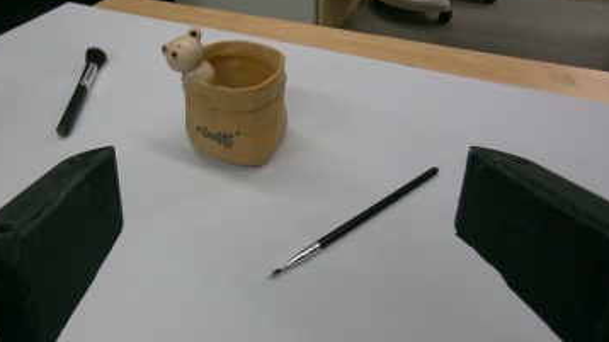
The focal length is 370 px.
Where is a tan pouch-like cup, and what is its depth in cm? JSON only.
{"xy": [235, 116], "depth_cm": 26.3}
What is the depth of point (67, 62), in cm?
46.4
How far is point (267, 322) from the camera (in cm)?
20.7
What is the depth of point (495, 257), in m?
0.081
